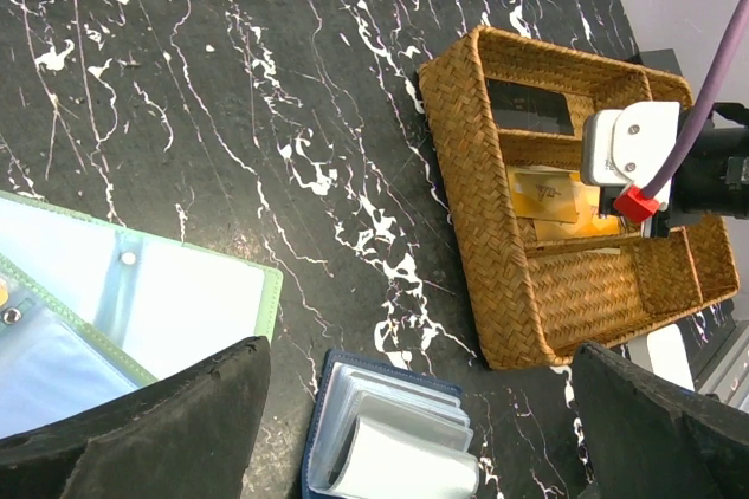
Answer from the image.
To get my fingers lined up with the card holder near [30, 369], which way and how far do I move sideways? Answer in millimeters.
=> left: 164 millimeters
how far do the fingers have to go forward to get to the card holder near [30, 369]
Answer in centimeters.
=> roughly 2.7 centimeters
